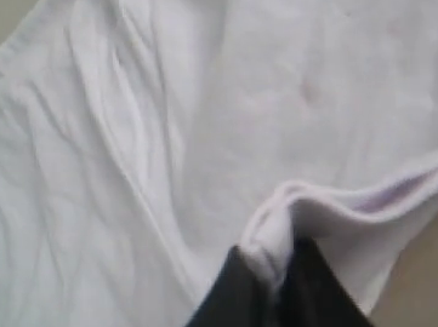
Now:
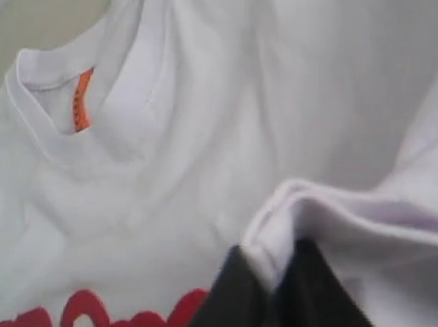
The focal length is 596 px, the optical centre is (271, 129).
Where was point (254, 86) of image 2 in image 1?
[45, 230]
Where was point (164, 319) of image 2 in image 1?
out of view
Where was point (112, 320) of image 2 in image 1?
out of view
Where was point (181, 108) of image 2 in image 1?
[11, 258]
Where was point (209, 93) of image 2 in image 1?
[25, 242]
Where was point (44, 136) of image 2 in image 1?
out of view
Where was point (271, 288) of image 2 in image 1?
on the gripper
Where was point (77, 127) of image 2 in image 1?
out of view
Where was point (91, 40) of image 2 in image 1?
out of view
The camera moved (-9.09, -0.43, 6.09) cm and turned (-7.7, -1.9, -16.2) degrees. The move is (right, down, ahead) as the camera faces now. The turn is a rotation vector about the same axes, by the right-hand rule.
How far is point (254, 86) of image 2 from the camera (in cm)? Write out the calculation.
Same point in image 1: (45, 230)
Lens distortion: small
With the camera's turn undone = (45, 230) rotated by (7.7, 1.9, 16.2) degrees = (61, 87)
Parallax in x = 61 - 254 = -193 px
Pixels from centre = 61 - 271 = -210 px
Depth = (focal length · move right - pixels from centre · move ahead) / parallax = (596 · (-9.09) - (-210) · 6.09) / (-193) = (-5417.64 - (-1278.9)) / (-193) = -4138.74 / (-193) = 21.4 cm
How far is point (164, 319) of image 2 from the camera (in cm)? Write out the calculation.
Same point in image 1: out of view, so can't triangulate
Depth ≈ 24.1 cm
